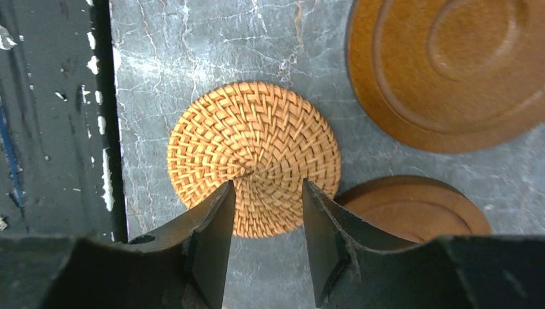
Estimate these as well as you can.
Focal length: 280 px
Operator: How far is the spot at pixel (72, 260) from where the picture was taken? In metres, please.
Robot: ~0.032 metres
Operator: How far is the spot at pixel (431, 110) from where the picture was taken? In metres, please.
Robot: ~0.135 metres
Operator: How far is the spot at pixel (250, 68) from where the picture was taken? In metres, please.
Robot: ~0.141 metres
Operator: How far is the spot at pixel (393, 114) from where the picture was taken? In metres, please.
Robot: ~0.135 metres
